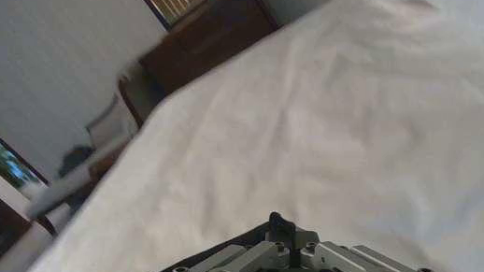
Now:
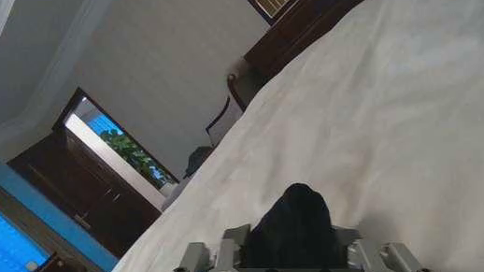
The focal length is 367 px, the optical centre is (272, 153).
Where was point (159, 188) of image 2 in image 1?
[19, 187]
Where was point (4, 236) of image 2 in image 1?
out of view
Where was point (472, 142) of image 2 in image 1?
[361, 224]
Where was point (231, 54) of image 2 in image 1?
[122, 53]
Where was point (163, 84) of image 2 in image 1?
[37, 74]
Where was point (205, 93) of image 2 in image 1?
[88, 89]
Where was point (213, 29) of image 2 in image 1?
[104, 24]
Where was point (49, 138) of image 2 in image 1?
out of view
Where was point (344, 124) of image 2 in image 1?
[269, 180]
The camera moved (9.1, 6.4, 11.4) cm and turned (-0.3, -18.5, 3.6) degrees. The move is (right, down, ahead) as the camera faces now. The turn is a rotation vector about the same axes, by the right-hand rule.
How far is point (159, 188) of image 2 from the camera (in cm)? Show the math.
In image 1: (19, 187)
Lens distortion: small
Corrected for the turn = (19, 187) rotated by (0.3, 18.5, -3.6) degrees = (168, 191)
Shift in x = 168 − 159 = 9 px, too small to triangulate
Depth by eye ≈ 555.7 cm
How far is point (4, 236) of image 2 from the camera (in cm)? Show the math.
In image 1: out of view, so can't triangulate
Depth by eye ≈ 422.7 cm
